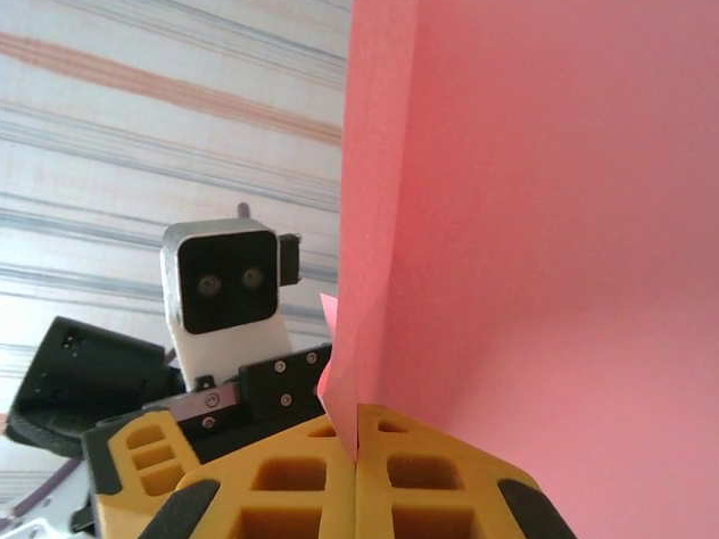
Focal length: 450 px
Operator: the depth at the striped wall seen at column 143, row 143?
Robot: approx. 62.2 cm
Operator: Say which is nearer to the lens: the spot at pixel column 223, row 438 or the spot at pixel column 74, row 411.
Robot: the spot at pixel column 223, row 438
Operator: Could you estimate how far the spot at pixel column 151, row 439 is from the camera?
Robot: approx. 14.3 cm
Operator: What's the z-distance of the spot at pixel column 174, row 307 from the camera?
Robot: approx. 17.8 cm
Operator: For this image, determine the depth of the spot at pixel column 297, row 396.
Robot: approx. 19.6 cm
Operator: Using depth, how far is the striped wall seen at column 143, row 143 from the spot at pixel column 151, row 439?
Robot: approx. 58.1 cm
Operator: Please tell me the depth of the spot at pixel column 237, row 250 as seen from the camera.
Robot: approx. 18.1 cm
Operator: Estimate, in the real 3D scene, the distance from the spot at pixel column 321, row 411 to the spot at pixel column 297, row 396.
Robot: approx. 1.4 cm
